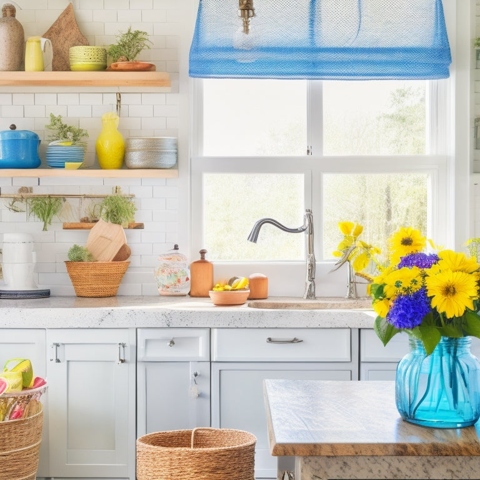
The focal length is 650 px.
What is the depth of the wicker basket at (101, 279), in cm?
386.3
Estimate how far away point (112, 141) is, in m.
3.943
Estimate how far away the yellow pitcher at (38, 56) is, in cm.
392.4
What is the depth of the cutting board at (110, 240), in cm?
399.4
